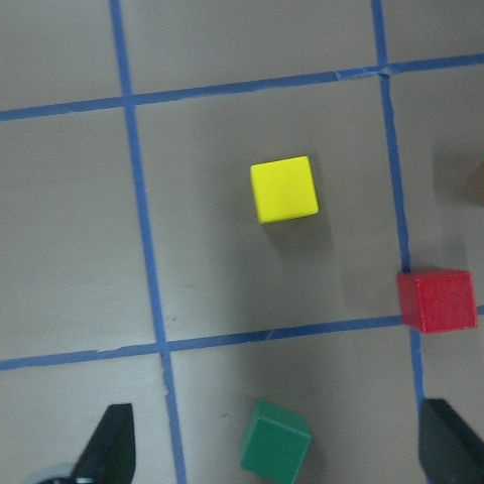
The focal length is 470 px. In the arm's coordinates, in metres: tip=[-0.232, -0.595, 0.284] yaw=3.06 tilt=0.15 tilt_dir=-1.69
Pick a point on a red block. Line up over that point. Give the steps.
Red block: pixel (437, 297)
Spot straight below the gripper: (251, 315)
Error right in the image ≈ 0.158 m
Error up in the image ≈ 0.017 m
Image right, in the arm's axes = (cos(yaw), sin(yaw)) = (cos(3.06), sin(3.06)) = (-0.997, 0.082)
Image up, in the arm's axes = (-sin(yaw), cos(yaw)) = (-0.082, -0.997)
Move = error right × image right + error up × image up = 0.158 × (-0.997, 0.082) + 0.017 × (-0.082, -0.997) = (-0.159, -0.004) m
New position = tip + move = (-0.232, -0.595) + (-0.159, -0.004) = (-0.391, -0.599) m
Length of the move = √((-0.159)² + (-0.004)²) = 0.159 m
Lined up before moving (within 0.02 m)? 0.159 ≥ 0.02, so no
